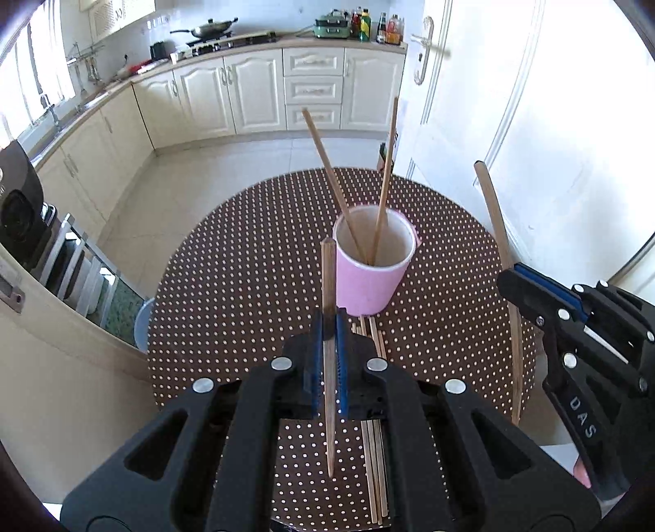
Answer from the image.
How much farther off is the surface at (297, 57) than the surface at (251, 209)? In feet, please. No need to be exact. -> 3
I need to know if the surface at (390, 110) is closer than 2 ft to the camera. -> Nope
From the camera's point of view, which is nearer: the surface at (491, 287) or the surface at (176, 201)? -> surface at (491, 287)
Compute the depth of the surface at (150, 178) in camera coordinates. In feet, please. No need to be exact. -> 5
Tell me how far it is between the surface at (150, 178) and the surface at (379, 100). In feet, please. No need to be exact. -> 6
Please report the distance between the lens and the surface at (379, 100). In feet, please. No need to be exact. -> 5
